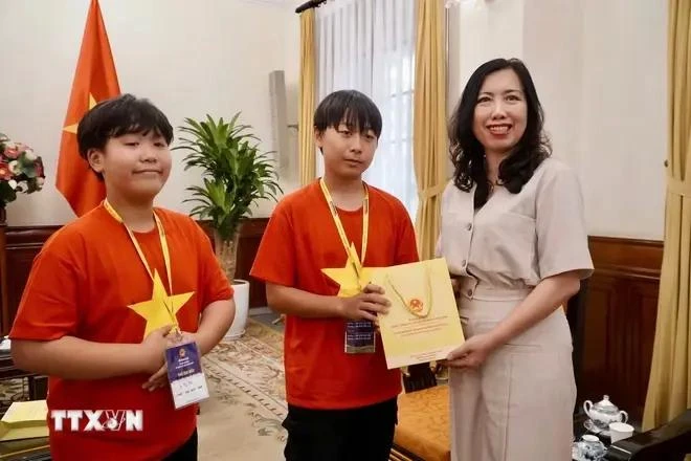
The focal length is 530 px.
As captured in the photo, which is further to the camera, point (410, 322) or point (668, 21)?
point (668, 21)

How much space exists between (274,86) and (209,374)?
280 centimetres

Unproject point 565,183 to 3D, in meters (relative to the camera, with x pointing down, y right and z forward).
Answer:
(-0.10, 0.47, 1.15)

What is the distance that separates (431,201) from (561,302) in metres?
2.14

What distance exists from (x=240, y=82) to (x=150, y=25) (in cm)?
91

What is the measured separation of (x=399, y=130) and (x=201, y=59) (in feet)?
7.31

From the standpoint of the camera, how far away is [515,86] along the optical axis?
4.00ft

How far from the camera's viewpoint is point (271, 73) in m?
5.12

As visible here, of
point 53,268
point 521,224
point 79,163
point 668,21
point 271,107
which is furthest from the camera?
point 271,107

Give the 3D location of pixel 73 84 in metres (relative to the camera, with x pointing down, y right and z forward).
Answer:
(-1.11, -2.06, 4.05)

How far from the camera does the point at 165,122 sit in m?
1.14

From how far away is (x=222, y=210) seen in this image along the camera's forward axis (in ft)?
14.3

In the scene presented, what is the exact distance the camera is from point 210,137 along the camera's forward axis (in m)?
4.46

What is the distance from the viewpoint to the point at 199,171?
498 cm

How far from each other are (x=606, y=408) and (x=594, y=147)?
4.31ft

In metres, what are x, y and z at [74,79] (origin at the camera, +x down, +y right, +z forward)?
(-1.15, -2.06, 4.07)

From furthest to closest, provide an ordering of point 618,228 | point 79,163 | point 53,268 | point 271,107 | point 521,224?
point 271,107
point 79,163
point 618,228
point 521,224
point 53,268

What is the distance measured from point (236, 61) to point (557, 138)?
3352 millimetres

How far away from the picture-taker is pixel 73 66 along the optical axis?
172 inches

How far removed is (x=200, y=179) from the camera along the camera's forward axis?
16.4 feet

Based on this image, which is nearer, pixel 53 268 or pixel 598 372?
pixel 53 268

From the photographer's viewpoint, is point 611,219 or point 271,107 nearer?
point 611,219

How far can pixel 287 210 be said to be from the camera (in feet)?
4.33
